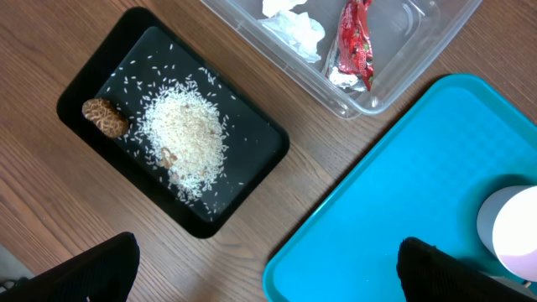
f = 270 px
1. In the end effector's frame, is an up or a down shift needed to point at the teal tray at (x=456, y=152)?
down
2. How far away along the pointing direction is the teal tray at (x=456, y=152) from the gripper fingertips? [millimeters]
264 millimetres
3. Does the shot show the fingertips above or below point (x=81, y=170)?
below
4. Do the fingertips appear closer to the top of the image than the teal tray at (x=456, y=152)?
no
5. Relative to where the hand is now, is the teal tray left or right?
right
